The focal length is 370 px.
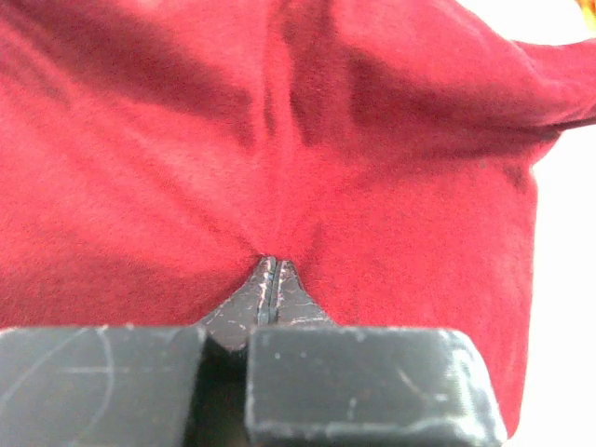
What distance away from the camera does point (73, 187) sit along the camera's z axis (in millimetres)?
118

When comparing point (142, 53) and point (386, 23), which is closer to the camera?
point (142, 53)

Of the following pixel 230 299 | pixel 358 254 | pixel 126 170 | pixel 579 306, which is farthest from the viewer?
pixel 579 306

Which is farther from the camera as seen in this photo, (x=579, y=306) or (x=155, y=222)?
(x=579, y=306)

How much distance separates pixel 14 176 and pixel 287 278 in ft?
0.301

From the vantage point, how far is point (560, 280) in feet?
0.824

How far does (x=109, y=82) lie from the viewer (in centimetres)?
12.6

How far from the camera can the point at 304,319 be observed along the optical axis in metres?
0.085

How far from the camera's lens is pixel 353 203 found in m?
0.151

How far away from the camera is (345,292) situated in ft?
0.462

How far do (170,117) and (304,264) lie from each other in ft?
0.241

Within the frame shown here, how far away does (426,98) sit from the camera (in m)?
0.152

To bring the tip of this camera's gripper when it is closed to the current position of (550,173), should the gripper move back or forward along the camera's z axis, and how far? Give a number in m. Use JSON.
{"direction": "forward", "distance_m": 0.110}

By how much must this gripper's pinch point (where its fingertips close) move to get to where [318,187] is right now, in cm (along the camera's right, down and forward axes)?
(1.6, -3.3, 0.0)

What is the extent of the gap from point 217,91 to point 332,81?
4.7 cm

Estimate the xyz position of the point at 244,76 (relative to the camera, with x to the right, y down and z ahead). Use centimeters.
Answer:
(-1.7, -5.6, 13.5)

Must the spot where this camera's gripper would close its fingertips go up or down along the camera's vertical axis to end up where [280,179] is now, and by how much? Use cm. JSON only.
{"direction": "up", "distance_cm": 3.5}

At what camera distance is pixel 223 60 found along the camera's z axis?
0.132 m

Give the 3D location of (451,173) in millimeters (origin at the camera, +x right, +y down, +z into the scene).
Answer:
(73, -24, 166)

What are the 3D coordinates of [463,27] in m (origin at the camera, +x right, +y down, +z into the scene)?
(0.072, -0.083, 0.151)

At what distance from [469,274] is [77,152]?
0.524 ft

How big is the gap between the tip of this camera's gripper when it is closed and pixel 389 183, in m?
0.060

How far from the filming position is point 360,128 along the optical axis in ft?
0.504

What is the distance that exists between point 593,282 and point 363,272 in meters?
0.235

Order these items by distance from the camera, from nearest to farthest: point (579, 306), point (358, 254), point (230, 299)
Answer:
point (230, 299)
point (358, 254)
point (579, 306)

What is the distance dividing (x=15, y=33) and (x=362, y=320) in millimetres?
156

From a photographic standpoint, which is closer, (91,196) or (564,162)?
(91,196)
